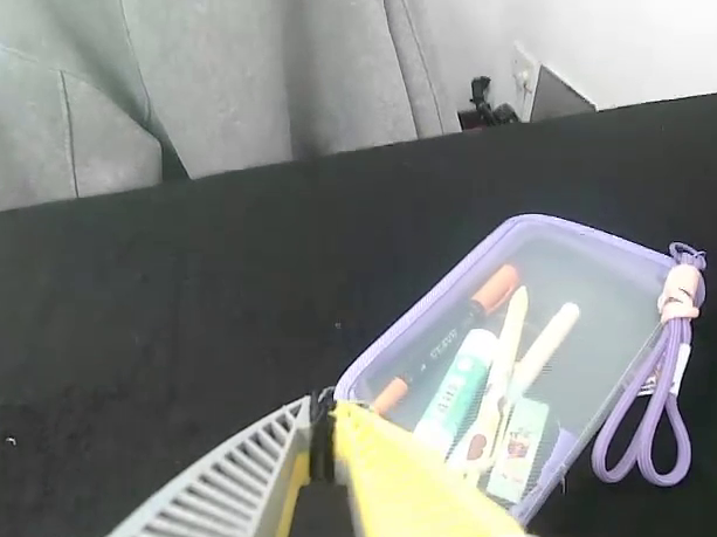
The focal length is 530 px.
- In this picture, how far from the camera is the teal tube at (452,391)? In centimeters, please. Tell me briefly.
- Roughly 29.9 centimetres from the viewpoint.
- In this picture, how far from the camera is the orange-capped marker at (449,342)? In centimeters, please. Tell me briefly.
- Roughly 32.1 centimetres from the viewpoint.
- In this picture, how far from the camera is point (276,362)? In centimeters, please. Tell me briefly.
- Roughly 32.1 centimetres from the viewpoint.
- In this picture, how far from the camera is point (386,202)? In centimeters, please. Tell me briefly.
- Roughly 41.1 centimetres from the viewpoint.
